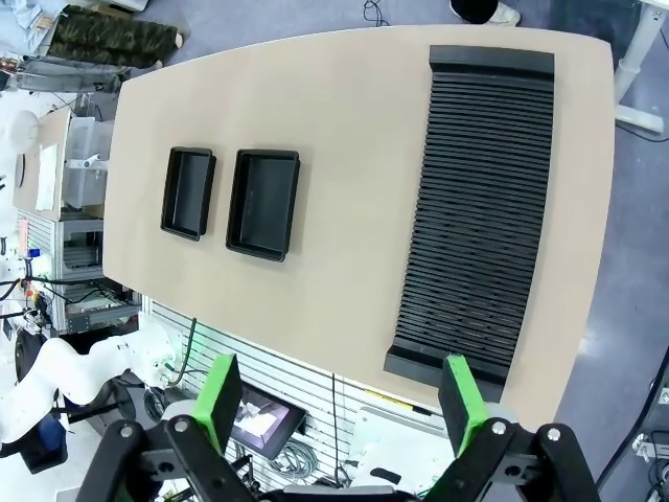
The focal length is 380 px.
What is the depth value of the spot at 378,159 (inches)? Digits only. 22.2
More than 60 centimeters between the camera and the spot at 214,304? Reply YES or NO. YES
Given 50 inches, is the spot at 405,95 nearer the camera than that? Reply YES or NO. YES
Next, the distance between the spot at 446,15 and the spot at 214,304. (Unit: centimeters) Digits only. 141.3
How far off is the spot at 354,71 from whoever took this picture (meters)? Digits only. 0.567
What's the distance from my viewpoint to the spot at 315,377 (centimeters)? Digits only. 81.9
